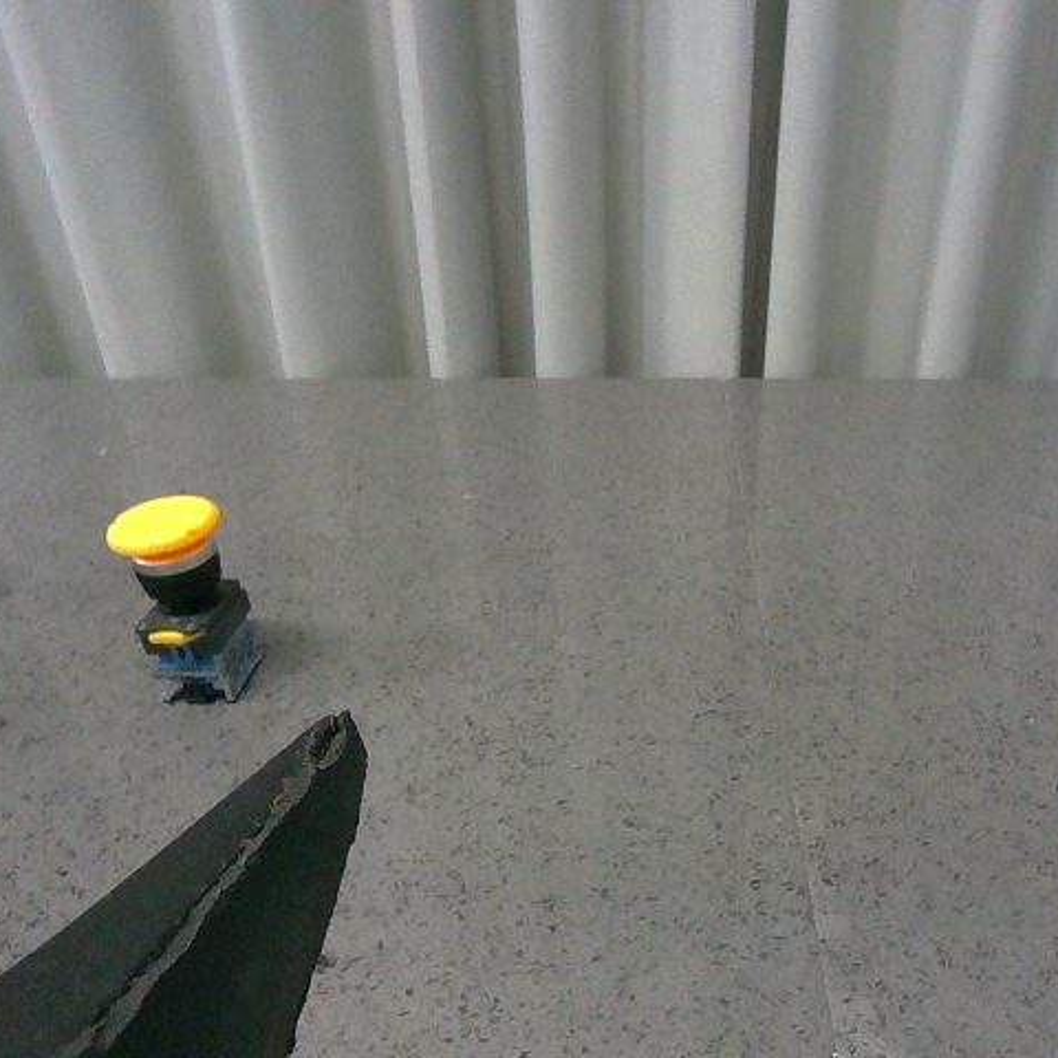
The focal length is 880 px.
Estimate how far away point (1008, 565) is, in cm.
44.1
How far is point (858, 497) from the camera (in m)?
0.505
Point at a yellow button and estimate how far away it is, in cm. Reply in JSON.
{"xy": [162, 530], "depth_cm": 31.5}
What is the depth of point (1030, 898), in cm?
27.1
